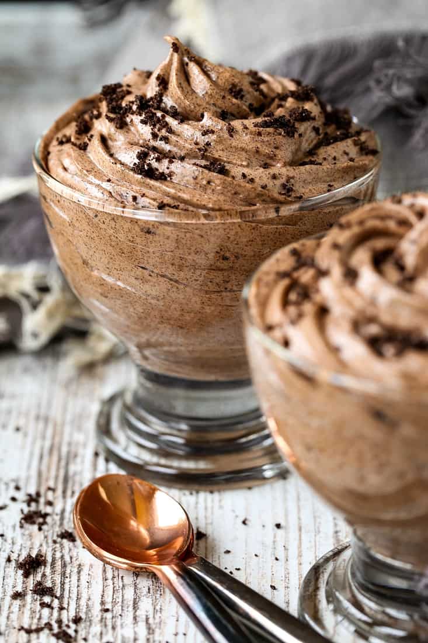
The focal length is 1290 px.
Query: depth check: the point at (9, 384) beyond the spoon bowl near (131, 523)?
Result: yes
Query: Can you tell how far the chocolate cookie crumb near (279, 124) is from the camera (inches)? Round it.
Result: 13
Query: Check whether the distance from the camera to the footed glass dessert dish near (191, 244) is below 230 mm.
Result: no
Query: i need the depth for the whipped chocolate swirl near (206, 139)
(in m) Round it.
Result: 0.32
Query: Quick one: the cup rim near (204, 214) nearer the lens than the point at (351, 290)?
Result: no
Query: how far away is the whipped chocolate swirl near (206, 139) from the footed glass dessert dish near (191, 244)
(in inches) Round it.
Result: 1
